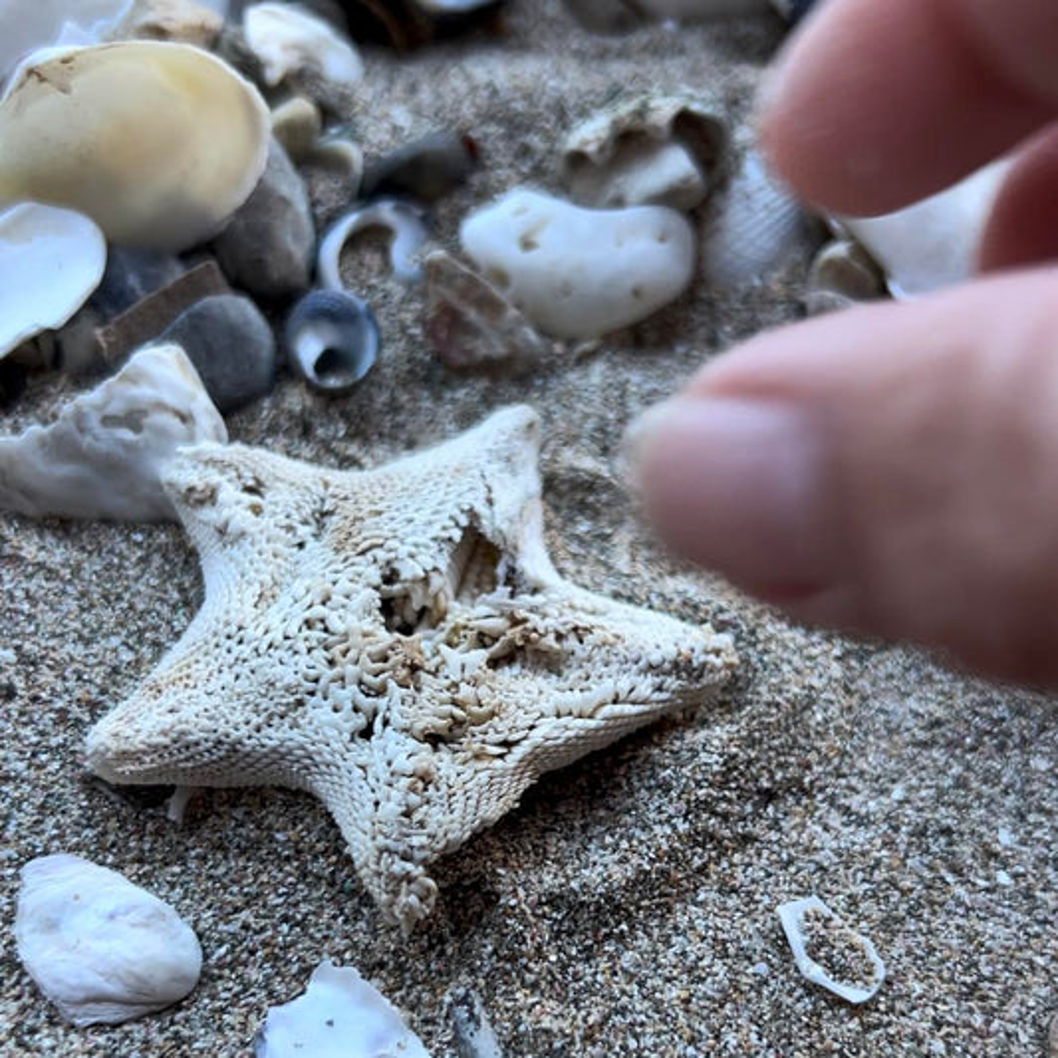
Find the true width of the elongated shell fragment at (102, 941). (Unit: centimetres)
1.0
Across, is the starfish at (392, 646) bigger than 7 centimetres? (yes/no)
no
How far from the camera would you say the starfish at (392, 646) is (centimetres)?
12.4
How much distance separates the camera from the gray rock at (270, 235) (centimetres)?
15.7
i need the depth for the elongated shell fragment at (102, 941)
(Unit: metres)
0.117
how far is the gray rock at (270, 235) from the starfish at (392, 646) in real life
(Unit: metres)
0.051
